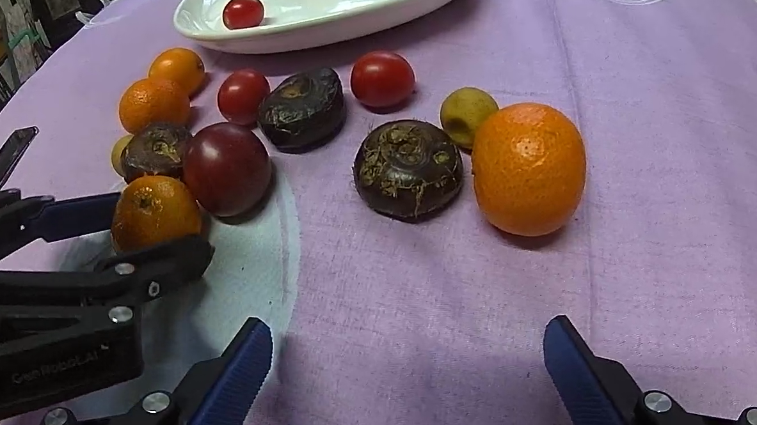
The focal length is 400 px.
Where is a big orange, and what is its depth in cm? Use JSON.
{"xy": [528, 167], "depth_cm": 11.7}
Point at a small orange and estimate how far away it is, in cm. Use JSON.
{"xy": [153, 212], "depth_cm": 13.3}
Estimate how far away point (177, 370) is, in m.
0.12
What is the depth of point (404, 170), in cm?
14.2
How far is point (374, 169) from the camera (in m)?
0.14
